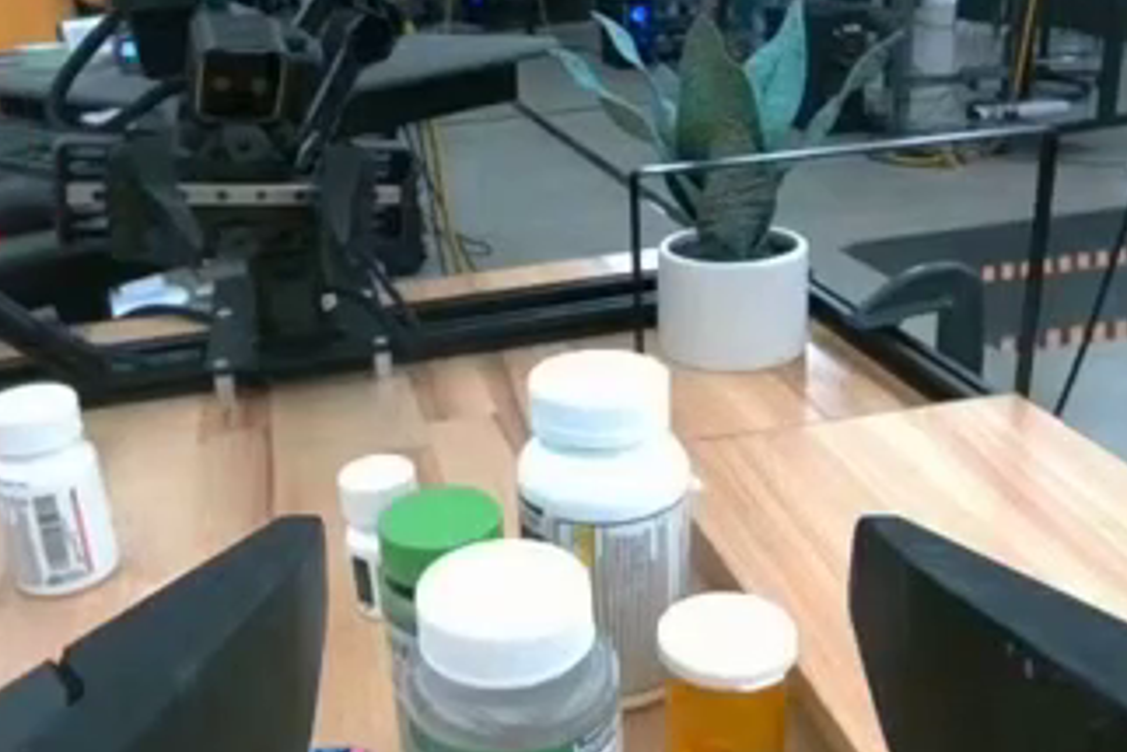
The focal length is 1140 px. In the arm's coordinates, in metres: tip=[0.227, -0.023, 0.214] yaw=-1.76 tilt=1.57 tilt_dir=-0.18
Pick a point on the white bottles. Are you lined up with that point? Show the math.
White bottles: at (512, 690)
Spot straight below the gripper: below the picture
Offset right in the picture: about -0.018 m
Offset up in the picture: about 0.155 m
Picture right, in the arm's axes = (cos(yaw), sin(yaw)) = (cos(-1.76), sin(-1.76)) = (-0.188, -0.982)
Picture up, in the arm's axes = (-sin(yaw), cos(yaw)) = (0.982, -0.188)
Move = offset right * picture right + offset up * picture up = -0.018 * (-0.188, -0.982) + 0.155 * (0.982, -0.188) = (0.156, -0.011) m
New position = tip + move = (0.227, -0.023) + (0.156, -0.011) = (0.383, -0.034) m
Length of the move = sqrt(0.156^2 + (-0.011)^2) = 0.156 m
Lined up (within 0.02 m)? 0.156 >= 0.02, so no
